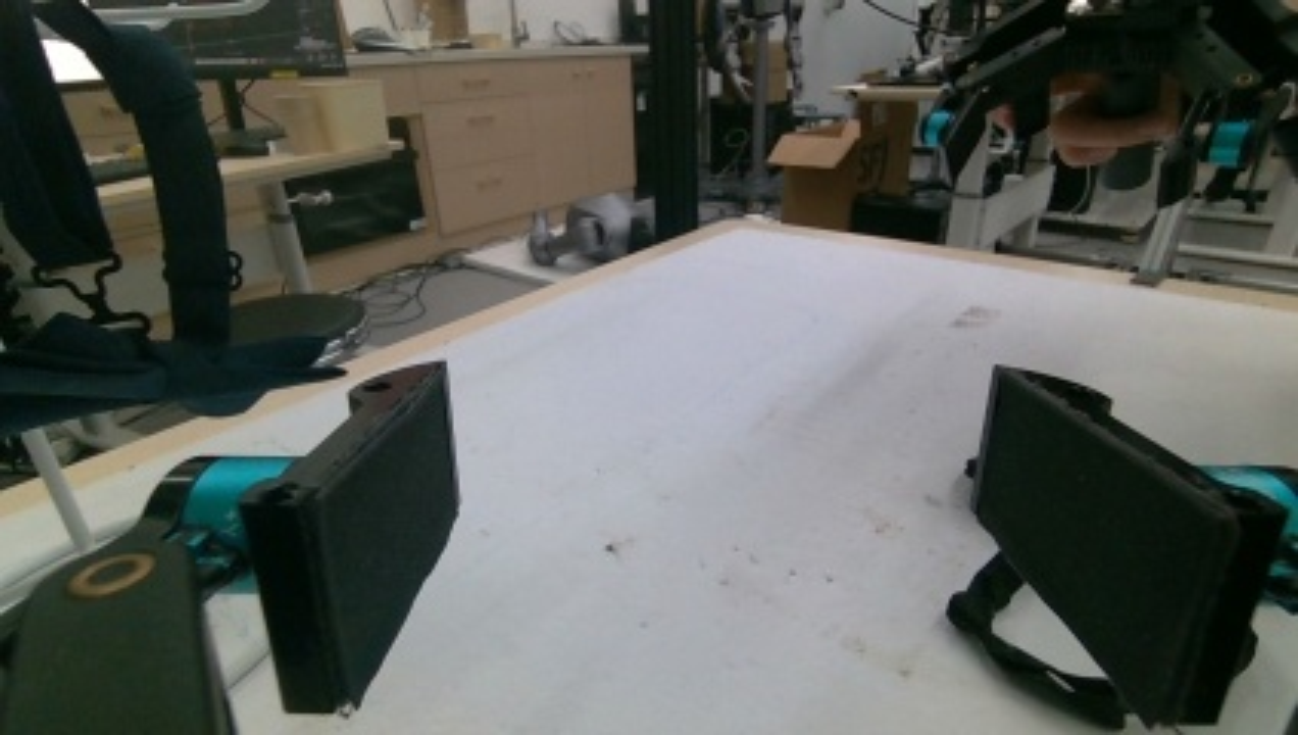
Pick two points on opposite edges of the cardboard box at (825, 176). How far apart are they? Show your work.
Real size ≈ 24.1 cm
Endpoints: (785, 176), (855, 176)
Apparent size = 855 − 785 = 70 px
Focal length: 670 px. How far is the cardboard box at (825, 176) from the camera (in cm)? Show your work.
Distance = focal length × real size / apparent size = 670 × 24.1 / 70 = 230.7 cm
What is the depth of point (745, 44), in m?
3.608
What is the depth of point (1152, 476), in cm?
6.6
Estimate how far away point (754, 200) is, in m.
3.581
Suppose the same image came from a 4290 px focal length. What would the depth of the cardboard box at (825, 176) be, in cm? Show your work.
Distance = focal length × real size / apparent size = 4290 × 24.1 / 70 = 1477.0 cm
